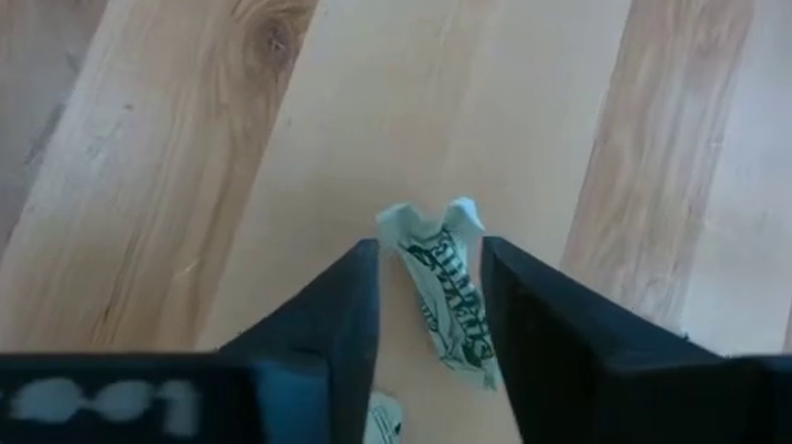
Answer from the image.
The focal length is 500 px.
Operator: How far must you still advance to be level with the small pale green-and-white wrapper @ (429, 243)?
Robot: roughly 0.014 m
